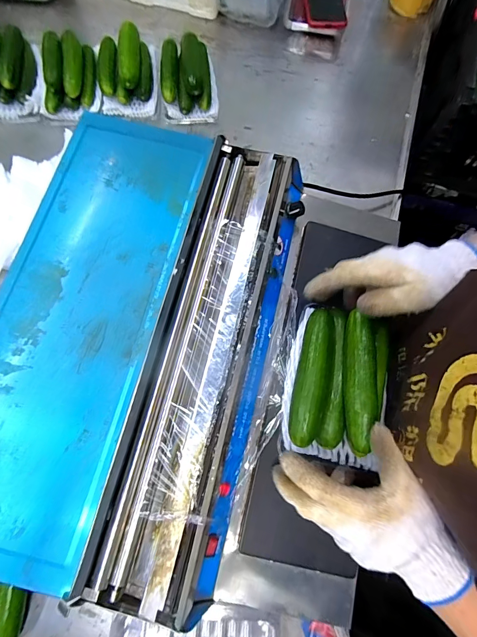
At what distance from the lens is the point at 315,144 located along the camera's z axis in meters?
0.631

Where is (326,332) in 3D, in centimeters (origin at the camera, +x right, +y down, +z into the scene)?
(9.2, 1.5, 35.1)

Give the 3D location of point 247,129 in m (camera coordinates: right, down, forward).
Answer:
(0.018, -0.357, 0.636)

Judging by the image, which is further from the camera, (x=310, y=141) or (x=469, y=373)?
(x=310, y=141)

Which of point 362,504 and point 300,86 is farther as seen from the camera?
point 300,86

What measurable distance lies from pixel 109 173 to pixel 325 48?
0.614m

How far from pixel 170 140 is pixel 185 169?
0.157 feet

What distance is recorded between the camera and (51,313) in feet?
1.135

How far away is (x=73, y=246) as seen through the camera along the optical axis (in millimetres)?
367

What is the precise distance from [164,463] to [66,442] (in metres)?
0.095

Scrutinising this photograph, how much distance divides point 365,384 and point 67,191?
385 mm

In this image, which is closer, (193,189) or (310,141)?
(193,189)

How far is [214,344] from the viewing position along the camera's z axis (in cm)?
33.9

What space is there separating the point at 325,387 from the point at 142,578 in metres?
0.243

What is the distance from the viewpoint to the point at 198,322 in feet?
1.146

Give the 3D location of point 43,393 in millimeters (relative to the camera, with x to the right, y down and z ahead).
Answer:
(-187, 72, 323)

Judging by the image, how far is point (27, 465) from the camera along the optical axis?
310 millimetres

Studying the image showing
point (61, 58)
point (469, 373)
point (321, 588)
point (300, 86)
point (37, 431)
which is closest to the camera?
point (469, 373)

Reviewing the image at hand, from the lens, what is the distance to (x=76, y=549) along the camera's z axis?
0.956 ft

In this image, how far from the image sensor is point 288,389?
35.7 cm

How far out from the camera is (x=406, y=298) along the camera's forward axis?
0.319 m

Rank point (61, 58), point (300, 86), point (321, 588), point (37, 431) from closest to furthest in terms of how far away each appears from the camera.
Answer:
point (37, 431)
point (321, 588)
point (61, 58)
point (300, 86)

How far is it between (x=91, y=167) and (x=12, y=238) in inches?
7.13
